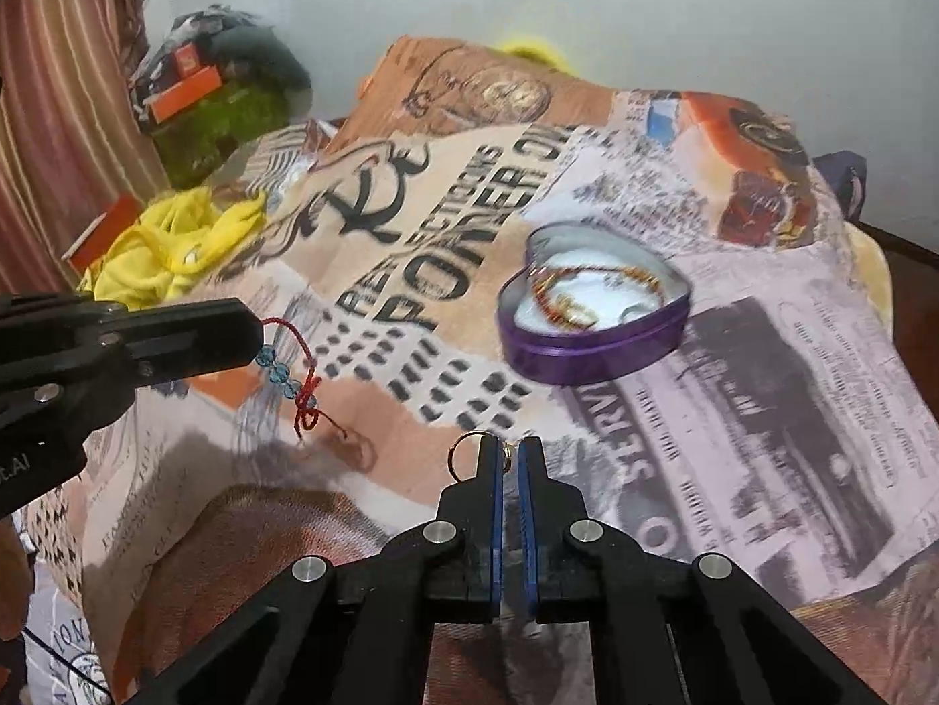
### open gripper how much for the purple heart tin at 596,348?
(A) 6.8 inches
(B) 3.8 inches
B

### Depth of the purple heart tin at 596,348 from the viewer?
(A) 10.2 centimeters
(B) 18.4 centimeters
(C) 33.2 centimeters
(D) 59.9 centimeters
B

